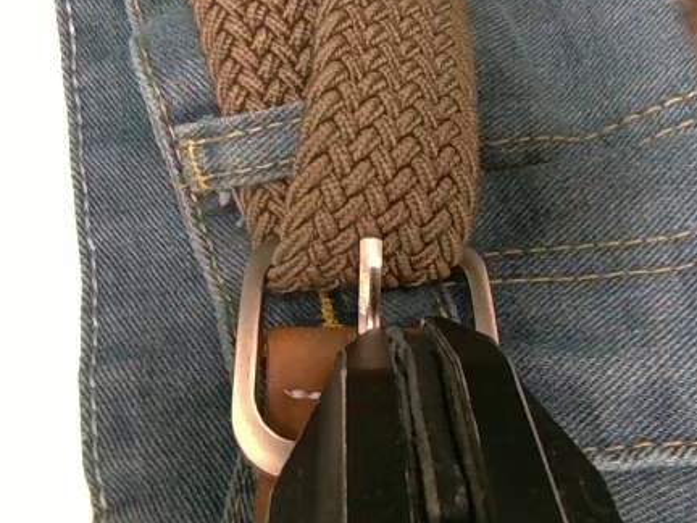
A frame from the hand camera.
Prompt: Next: point [54, 175] or point [254, 241], which is closer to the camera?
Response: point [254, 241]

Prompt: Compared with point [42, 0], is point [649, 489] farther from the camera?
Response: no

Prompt: How far does point [365, 323] sit from point [649, 489] in mm? Roughly is fine.
Response: about 50 mm

Prompt: Distance of point [221, 481] from the lens in mm? Roughly is fine.
Response: about 106 mm

Prompt: Compute the depth of point [365, 323] in camera coordinates. (Unit: mm) Roughly is fine.
Response: about 99 mm

Prompt: Could you estimate how far point [213, 507] is from the camera in mm? Roughly is fine.
Response: about 104 mm

Prompt: How far would I have to move to get from point [42, 0] to point [54, 175] in a straight line in mm? Roughly is fine.
Response: about 60 mm

Prompt: how far is it point [213, 507] to point [221, 481]
(Unit: mm) Roughly is fine.
Response: about 4 mm

